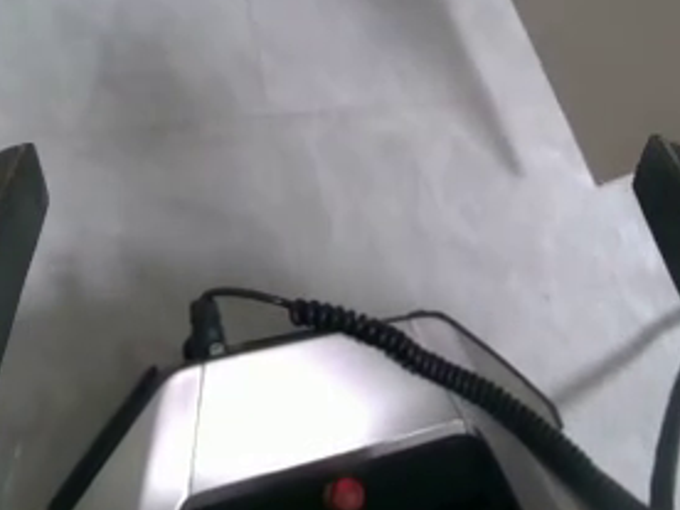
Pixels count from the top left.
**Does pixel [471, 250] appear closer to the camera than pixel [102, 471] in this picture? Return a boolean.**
False

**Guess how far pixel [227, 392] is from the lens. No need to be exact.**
595 mm.

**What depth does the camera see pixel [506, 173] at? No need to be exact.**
1055 mm.

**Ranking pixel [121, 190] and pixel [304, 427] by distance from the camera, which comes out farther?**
Pixel [121, 190].

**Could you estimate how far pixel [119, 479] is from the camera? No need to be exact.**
565 mm.

